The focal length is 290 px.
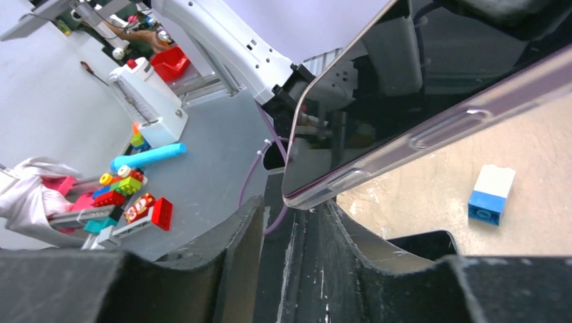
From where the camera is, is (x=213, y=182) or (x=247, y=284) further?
(x=213, y=182)

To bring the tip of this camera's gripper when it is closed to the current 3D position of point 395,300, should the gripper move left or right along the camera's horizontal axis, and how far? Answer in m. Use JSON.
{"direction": "right", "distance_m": 0.017}

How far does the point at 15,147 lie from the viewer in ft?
6.351

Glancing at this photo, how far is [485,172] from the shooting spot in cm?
34.0

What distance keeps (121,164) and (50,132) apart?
1986 millimetres

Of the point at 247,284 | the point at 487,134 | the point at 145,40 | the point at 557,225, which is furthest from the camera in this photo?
the point at 145,40

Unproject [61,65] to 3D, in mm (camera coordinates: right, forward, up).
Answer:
(-1838, 2306, 799)

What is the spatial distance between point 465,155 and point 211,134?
0.536m

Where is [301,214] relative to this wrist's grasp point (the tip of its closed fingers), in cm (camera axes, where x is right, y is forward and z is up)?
(1.7, 30.4, -5.0)

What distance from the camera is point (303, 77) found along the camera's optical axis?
1.377ft

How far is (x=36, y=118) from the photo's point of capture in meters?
2.075

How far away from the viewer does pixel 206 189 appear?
58.7cm

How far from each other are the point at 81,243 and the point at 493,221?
894 millimetres

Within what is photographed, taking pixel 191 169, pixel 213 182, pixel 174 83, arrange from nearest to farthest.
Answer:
pixel 213 182, pixel 191 169, pixel 174 83

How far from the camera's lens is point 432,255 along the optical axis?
1.092ft

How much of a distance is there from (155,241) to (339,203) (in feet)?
1.190

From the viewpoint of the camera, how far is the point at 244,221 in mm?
103

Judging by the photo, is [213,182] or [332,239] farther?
[213,182]

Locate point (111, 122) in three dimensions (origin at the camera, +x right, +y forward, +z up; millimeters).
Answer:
(-1612, 2602, 390)

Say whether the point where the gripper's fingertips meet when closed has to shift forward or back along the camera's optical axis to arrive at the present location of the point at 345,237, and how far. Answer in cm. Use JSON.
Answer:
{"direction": "back", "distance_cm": 5.9}

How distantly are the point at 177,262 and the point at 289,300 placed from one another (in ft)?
1.144

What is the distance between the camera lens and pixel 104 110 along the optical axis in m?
2.563

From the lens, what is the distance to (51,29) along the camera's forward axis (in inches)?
90.55

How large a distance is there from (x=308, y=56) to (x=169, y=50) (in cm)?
75.5

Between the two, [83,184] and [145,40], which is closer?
[83,184]

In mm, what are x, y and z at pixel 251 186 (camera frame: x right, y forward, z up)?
(-72, 536, -37)

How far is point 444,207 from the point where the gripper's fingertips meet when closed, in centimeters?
29.5
